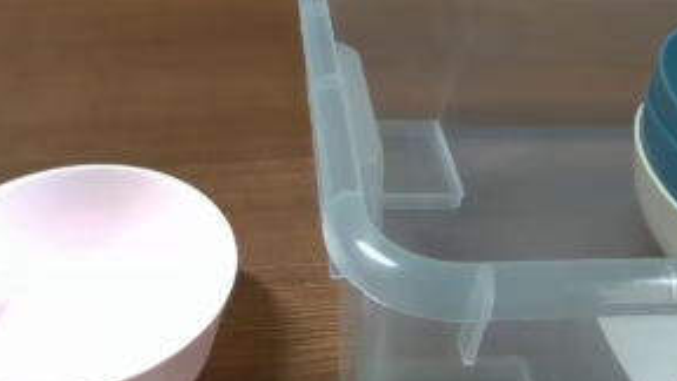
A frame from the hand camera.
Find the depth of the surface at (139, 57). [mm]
500 millimetres.
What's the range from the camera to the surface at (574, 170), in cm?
42.8 centimetres.
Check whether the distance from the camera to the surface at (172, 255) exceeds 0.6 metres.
No.
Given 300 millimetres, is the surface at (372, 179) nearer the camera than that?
Yes.
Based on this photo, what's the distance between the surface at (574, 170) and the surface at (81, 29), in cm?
34.2 centimetres.
